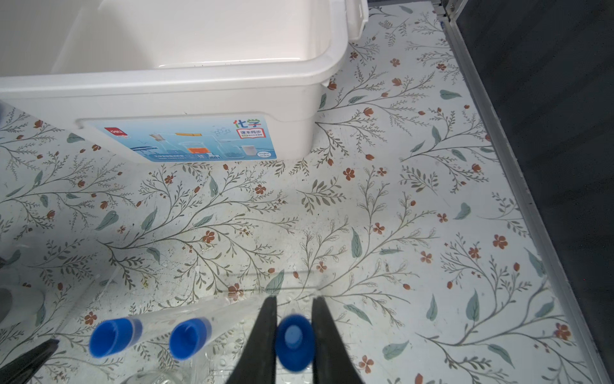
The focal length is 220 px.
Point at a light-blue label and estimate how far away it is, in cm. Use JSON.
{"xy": [184, 138], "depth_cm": 24.5}
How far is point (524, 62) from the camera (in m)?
0.324
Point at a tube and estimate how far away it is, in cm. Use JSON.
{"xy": [116, 333], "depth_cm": 10.8}
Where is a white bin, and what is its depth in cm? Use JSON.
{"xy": [180, 80], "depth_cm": 14.9}
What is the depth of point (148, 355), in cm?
24.8
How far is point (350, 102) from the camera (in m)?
0.345
